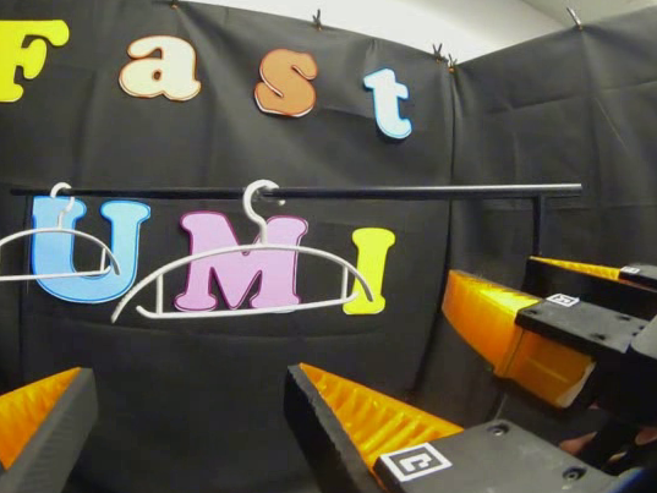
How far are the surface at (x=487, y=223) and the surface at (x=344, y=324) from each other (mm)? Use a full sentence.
The real-world distance between the surface at (x=487, y=223) and the surface at (x=344, y=324) is approximately 599 mm.

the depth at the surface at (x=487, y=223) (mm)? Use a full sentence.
The range from the camera to the surface at (x=487, y=223) is 1257 mm.

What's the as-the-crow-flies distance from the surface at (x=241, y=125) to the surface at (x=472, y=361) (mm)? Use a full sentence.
The surface at (x=472, y=361) lies at a distance from the surface at (x=241, y=125) of about 1123 mm.

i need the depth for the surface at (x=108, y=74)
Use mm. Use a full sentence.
From the lens, the surface at (x=108, y=74) is about 856 mm away.

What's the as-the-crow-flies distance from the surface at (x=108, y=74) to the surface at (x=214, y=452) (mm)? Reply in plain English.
Straight-line distance, the surface at (x=108, y=74) to the surface at (x=214, y=452): 1315 mm.

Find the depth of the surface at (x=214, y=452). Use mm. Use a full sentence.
Relative to the camera, the surface at (x=214, y=452) sits at a depth of 1012 mm.

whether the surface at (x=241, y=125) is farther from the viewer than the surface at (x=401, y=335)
No

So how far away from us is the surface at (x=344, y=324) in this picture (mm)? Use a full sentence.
The camera is separated from the surface at (x=344, y=324) by 1170 mm.

